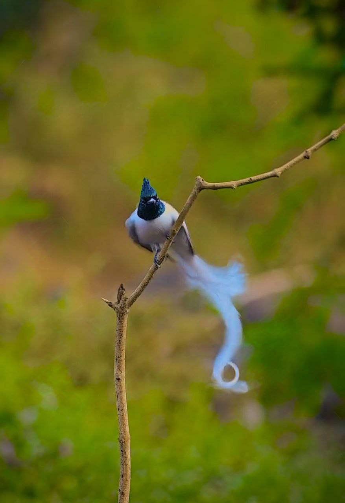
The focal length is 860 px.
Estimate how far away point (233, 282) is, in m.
1.033
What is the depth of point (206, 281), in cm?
106.3
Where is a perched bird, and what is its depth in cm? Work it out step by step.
Location: (195, 273)
Edges: (142, 185), (248, 388)
Size in the image = √((248 − 142)² + (388 − 185)²) = 229 px
Real size ≈ 28.0 cm
Distance from the camera = focal length × real size / size in the image = 860 × 28.0 / 229 = 105.2 cm
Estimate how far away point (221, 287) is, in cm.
104.6
